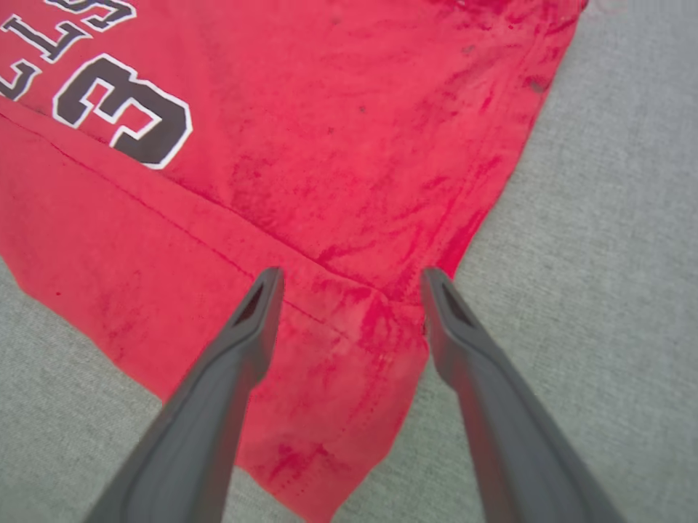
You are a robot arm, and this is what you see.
<question>distance from camera to the garment at column 318, row 109, in metres? Number only.</question>
<answer>0.174</answer>
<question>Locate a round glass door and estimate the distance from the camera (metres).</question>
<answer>not in the image</answer>
